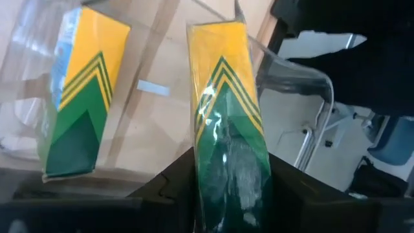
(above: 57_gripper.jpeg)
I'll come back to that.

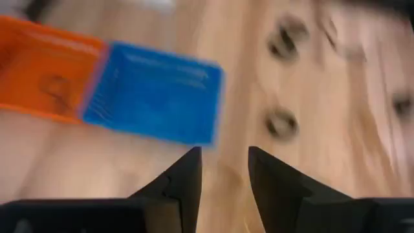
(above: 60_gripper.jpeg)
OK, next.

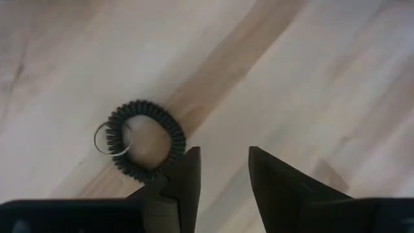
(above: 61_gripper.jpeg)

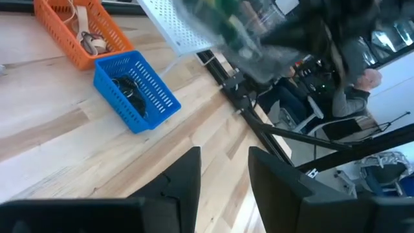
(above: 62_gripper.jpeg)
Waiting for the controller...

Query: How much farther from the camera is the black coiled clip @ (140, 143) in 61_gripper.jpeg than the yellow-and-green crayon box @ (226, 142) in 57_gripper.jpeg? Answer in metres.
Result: 0.067 m
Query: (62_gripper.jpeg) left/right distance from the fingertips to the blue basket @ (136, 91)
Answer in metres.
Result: 0.157 m left
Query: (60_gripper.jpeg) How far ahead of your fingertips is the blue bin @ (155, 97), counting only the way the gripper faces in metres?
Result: 0.209 m
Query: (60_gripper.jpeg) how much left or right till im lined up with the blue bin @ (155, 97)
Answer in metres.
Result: 0.090 m left
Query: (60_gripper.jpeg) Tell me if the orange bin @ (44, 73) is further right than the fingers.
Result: No
